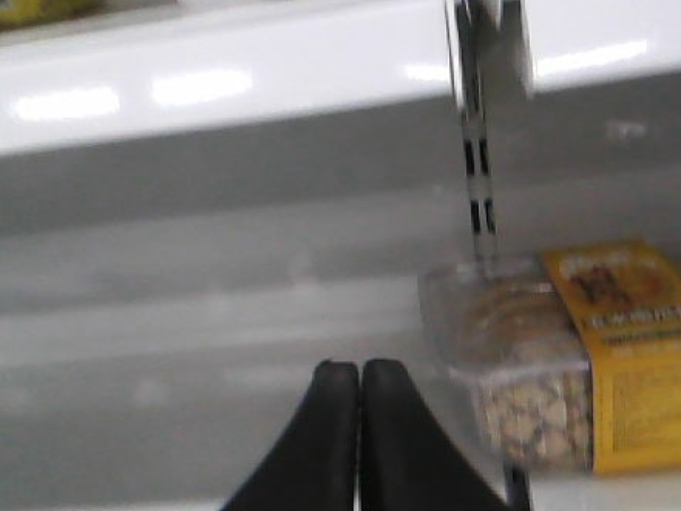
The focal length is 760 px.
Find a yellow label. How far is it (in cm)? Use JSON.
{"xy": [658, 349], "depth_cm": 40.6}
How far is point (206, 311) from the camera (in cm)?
68.2
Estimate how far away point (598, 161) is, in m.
0.592
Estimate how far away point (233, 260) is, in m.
0.661
